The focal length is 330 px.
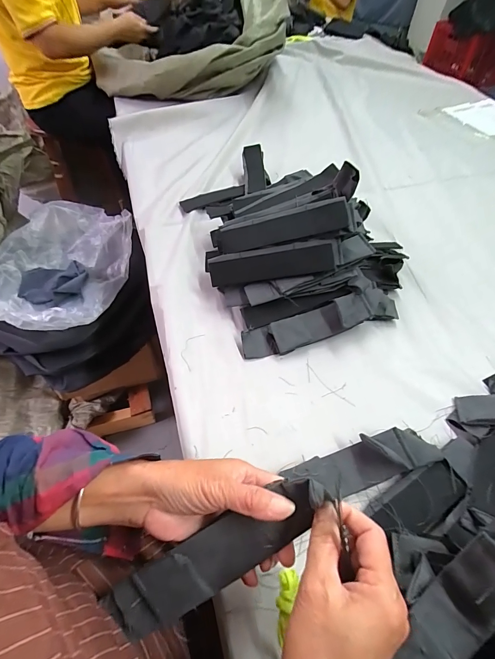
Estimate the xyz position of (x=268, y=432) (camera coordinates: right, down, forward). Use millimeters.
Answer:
(26, 128, 411)

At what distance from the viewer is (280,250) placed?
1.604 ft

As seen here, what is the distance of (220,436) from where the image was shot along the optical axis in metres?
0.411

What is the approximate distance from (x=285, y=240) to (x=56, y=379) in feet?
2.339

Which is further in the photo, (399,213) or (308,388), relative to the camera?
(399,213)

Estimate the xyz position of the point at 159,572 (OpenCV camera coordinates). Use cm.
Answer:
(-6.8, 18.8, 25.6)

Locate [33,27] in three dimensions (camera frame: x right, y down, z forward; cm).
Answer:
(-62.7, -88.4, 97.3)

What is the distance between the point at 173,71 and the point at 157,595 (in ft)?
4.059

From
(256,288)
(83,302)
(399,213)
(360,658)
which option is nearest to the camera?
(360,658)

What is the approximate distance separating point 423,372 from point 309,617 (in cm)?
36.7

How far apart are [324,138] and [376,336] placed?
0.867 m

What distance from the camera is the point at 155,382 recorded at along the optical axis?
1.153m

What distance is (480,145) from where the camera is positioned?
96.4cm

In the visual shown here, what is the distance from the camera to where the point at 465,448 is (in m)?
0.394

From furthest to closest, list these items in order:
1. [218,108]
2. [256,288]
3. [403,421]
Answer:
[218,108]
[256,288]
[403,421]

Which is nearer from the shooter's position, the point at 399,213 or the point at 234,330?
the point at 234,330

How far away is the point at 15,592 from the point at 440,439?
0.432 m

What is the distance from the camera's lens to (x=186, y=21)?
3.437 ft

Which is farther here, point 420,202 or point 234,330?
point 420,202

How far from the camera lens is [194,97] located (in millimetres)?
1068

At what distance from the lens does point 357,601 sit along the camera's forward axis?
0.655 feet

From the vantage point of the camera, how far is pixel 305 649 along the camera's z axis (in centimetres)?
18.8

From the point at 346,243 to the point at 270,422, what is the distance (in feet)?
0.974
